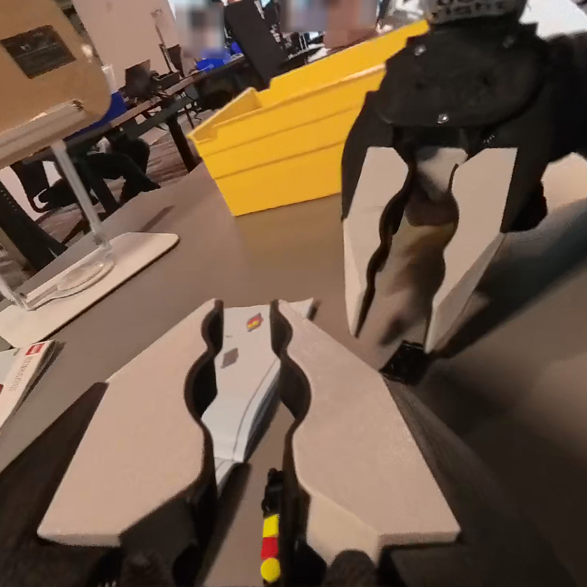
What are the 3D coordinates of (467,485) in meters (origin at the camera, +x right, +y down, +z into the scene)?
(0.030, 0.035, 0.071)

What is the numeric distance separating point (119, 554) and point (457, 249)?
19.5 cm

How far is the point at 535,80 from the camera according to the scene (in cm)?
21.4

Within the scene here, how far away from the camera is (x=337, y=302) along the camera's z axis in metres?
0.291

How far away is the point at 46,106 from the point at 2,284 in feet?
0.660

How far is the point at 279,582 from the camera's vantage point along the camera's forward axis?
13.9 centimetres

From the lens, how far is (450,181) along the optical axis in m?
0.220

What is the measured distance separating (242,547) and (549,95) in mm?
248

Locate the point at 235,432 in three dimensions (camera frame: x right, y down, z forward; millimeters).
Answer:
(-31, 75, 203)

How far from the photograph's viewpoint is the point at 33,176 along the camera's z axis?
2.889m

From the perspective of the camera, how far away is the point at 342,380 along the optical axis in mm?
96

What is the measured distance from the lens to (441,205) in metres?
0.269

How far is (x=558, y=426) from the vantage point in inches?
6.75

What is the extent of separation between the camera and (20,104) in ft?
1.392

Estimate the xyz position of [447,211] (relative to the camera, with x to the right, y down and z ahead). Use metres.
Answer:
(0.093, -0.047, 0.271)
